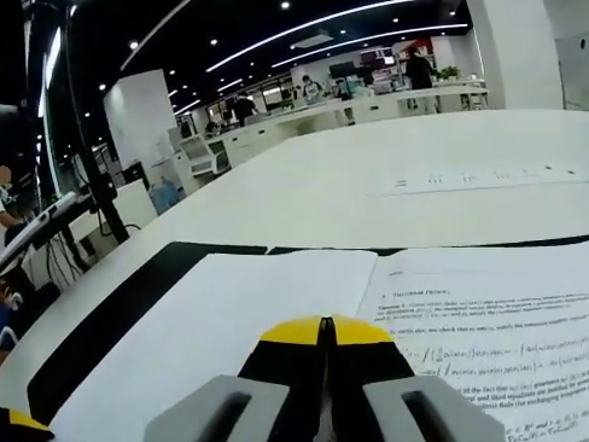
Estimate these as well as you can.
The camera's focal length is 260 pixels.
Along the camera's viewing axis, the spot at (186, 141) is 3.02 m out.
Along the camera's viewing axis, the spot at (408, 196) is 0.25 m out.
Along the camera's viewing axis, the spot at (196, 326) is 0.16 m out.
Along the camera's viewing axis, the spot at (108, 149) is 4.17 m out.
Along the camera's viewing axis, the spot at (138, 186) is 1.73 m out.
